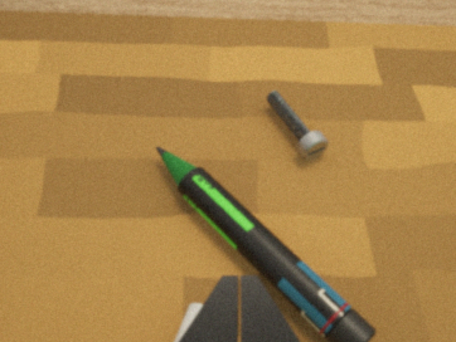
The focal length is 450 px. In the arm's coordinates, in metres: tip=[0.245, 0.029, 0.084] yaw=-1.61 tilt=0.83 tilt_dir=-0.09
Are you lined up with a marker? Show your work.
Marker: at (272, 258)
Going straight down, the gripper lands at: (234, 329)
Error right in the picture ≈ 0.015 m
Error up in the picture ≈ 0.024 m
Picture right, in the arm's axes = (cos(yaw), sin(yaw)) = (cos(-1.61), sin(-1.61)) = (-0.039, -0.999)
Picture up, in the arm's axes = (-sin(yaw), cos(yaw)) = (0.999, -0.039)
Move = error right × picture right + error up × picture up = 0.015 × (-0.039, -0.999) + 0.024 × (0.999, -0.039) = (0.023, -0.016) m
Goal = tip + move = (0.245, 0.029) + (0.023, -0.016) = (0.268, 0.013) m
Distance to move = √(0.023² + (-0.016)²) = 0.028 m
Lined up (within 0.02 m)? 0.028 ≥ 0.02, so no
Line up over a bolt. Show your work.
Bolt: at (309, 140)
Going straight down, the gripper lands at: (234, 329)
Error right in the picture ≈ 0.037 m
Error up in the picture ≈ 0.088 m
Picture right, in the arm's axes = (cos(yaw), sin(yaw)) = (cos(-1.61), sin(-1.61)) = (-0.039, -0.999)
Picture up, in the arm's axes = (-sin(yaw), cos(yaw)) = (0.999, -0.039)
Move = error right × picture right + error up × picture up = 0.037 × (-0.039, -0.999) + 0.088 × (0.999, -0.039) = (0.086, -0.040) m
Goal = tip + move = (0.245, 0.029) + (0.086, -0.040) = (0.331, -0.011) m
Distance to move = √(0.086² + (-0.040)²) = 0.095 m
Lined up before the move (within 0.02 m)? 0.095 ≥ 0.02, so no
